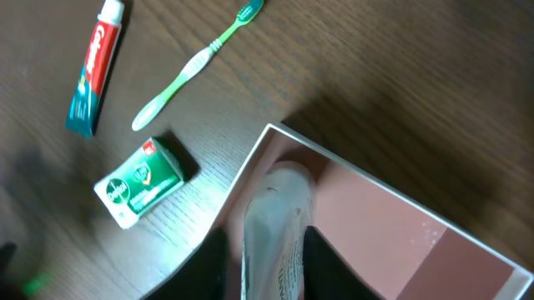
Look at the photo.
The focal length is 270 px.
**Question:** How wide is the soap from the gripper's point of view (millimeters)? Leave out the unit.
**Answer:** 51

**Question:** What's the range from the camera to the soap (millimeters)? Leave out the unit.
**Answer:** 262

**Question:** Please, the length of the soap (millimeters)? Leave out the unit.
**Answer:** 87

